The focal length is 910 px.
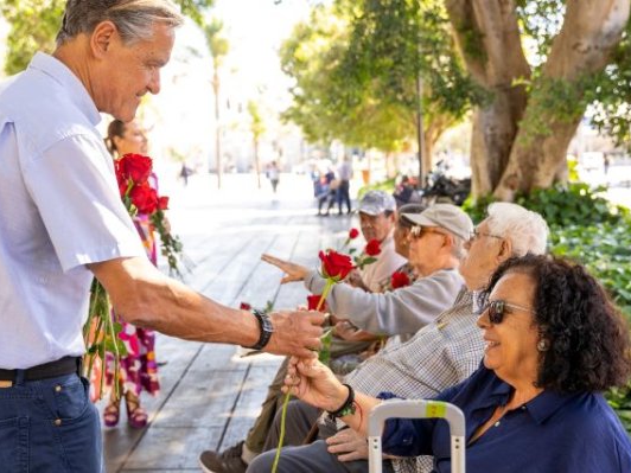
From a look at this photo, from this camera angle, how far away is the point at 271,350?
2.07m

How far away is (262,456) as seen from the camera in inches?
119

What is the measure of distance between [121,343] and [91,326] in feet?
0.85

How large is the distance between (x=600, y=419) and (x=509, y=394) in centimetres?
31

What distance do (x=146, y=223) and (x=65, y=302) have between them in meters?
3.41

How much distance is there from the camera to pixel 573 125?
11290 mm

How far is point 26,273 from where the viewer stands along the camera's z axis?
1.86 meters

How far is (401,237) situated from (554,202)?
24.4 ft

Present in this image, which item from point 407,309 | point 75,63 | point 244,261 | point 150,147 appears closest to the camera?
point 75,63

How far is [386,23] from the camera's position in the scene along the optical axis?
10.1 m

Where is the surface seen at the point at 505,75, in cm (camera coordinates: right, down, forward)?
(257, -217, 1228)

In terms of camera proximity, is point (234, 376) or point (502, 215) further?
point (234, 376)

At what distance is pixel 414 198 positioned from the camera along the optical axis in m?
12.4

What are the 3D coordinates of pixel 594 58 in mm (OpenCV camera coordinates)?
(3281, -2090, 10704)

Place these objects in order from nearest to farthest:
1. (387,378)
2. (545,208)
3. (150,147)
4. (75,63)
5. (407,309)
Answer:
1. (75,63)
2. (387,378)
3. (407,309)
4. (150,147)
5. (545,208)

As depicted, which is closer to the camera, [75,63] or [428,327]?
[75,63]

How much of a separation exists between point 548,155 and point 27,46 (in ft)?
27.3

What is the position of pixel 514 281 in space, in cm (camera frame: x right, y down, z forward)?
(53, 12, 245)

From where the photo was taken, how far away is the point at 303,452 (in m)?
3.03

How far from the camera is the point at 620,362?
2307 millimetres

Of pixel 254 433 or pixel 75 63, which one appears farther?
pixel 254 433

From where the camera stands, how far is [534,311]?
2378mm

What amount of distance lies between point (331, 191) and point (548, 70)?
14330 millimetres
